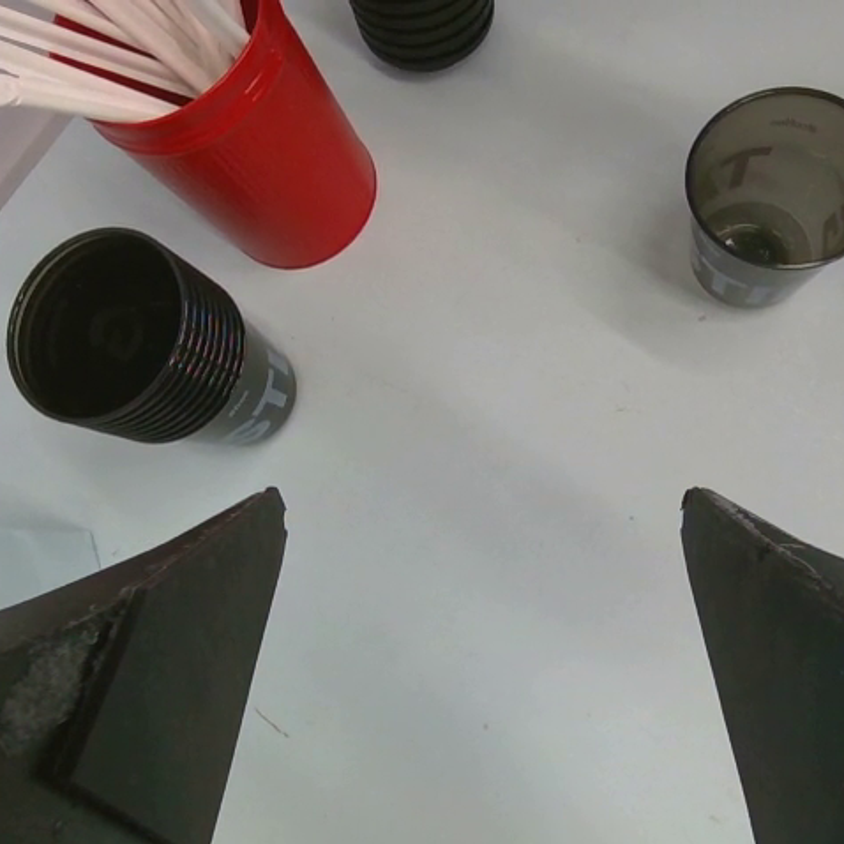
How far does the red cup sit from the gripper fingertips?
0.264m

